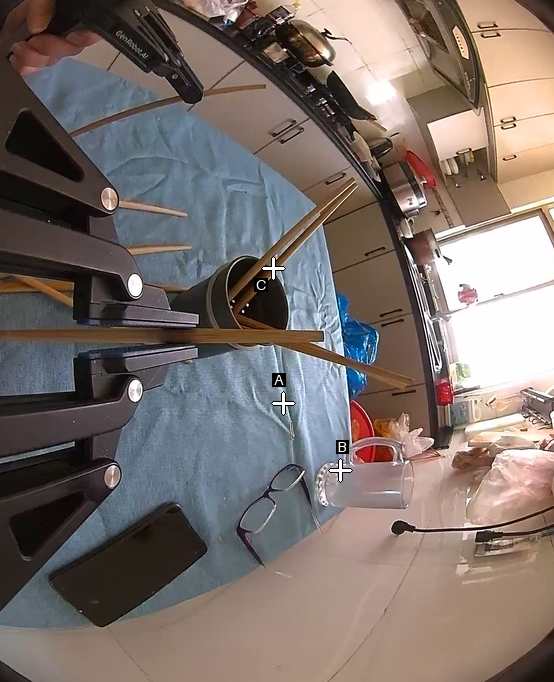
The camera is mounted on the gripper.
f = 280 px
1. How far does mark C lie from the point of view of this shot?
24.7 cm, roughly.
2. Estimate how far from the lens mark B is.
About 42.4 cm from the camera.
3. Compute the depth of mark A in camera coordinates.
Close to 39.0 cm.
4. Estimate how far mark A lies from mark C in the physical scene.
approx 21.1 cm
